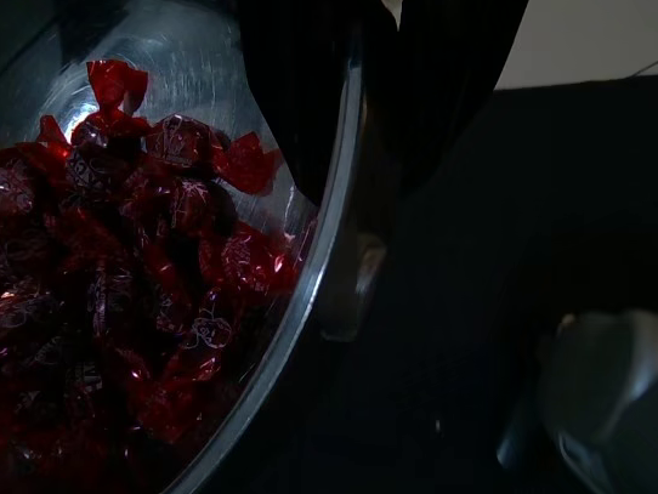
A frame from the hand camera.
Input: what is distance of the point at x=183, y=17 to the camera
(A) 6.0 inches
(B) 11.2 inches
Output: A
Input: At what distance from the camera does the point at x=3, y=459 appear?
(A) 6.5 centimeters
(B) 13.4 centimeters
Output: B
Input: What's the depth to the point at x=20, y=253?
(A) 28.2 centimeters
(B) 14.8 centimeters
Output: B
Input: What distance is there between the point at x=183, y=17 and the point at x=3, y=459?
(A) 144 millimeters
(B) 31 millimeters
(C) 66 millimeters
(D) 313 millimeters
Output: A
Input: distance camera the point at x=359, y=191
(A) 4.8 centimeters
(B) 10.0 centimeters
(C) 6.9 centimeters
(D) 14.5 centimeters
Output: C
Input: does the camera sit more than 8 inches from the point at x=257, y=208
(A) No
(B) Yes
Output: A
